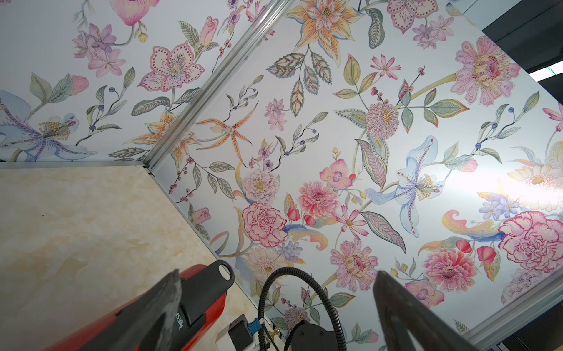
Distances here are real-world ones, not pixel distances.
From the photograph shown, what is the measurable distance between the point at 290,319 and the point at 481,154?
720 millimetres

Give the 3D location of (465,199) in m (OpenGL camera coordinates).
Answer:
(0.505, -0.061, -0.553)

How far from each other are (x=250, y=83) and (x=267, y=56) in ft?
0.305

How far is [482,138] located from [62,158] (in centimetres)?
105.6

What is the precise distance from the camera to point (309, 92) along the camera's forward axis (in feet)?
1.978

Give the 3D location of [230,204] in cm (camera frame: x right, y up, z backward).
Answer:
(-17.2, -9.1, -66.9)

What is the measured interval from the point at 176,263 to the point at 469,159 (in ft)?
2.647

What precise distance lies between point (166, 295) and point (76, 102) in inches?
20.10

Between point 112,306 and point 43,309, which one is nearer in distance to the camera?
point 43,309

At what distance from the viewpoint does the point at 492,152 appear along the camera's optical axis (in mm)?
534

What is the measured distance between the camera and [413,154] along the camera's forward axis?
0.568 m

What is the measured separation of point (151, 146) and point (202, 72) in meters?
0.293

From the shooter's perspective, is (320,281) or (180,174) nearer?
(320,281)

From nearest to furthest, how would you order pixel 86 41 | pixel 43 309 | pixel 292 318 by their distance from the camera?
pixel 43 309, pixel 86 41, pixel 292 318

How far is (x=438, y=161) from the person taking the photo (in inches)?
21.97

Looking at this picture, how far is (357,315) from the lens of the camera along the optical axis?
625 millimetres

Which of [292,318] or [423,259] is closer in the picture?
[423,259]

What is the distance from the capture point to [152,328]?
7.5 centimetres

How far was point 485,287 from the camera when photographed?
56.1cm

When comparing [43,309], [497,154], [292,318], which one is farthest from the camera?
[292,318]

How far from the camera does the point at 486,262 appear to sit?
1.824 ft

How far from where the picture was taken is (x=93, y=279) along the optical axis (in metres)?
0.337

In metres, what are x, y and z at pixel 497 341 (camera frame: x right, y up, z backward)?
(0.564, -0.407, -0.536)
